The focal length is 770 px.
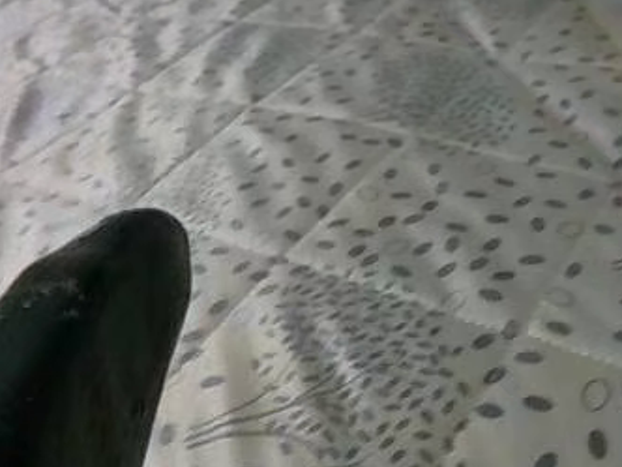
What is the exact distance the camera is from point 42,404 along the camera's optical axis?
0.067 m

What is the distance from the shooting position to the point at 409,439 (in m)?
0.225

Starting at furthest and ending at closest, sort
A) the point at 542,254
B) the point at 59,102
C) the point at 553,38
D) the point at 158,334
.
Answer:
the point at 59,102 → the point at 553,38 → the point at 542,254 → the point at 158,334

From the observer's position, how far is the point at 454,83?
382 millimetres

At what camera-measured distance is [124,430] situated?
86mm

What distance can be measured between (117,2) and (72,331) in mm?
582

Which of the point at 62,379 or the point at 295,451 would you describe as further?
the point at 295,451

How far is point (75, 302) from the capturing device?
0.248 feet

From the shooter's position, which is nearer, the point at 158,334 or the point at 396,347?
the point at 158,334

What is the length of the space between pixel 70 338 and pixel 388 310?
0.663 ft

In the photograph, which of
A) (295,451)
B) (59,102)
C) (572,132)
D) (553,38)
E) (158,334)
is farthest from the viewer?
(59,102)

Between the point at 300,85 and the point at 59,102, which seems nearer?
the point at 300,85

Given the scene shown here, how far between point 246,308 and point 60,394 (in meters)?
0.219

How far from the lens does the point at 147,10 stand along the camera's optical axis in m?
0.578

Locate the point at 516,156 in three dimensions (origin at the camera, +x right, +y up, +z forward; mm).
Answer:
(88, 33, 320)

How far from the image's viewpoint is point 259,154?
37.2 centimetres

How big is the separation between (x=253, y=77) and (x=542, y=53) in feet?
0.533

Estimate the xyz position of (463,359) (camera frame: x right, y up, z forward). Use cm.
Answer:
(4.9, -4.0, 24.3)

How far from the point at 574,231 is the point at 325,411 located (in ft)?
0.373

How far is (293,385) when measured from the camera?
253 mm

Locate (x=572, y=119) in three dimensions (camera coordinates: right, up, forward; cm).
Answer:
(11.7, 5.1, 33.0)

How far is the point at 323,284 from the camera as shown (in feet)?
0.940

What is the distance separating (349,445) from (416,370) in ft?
0.108
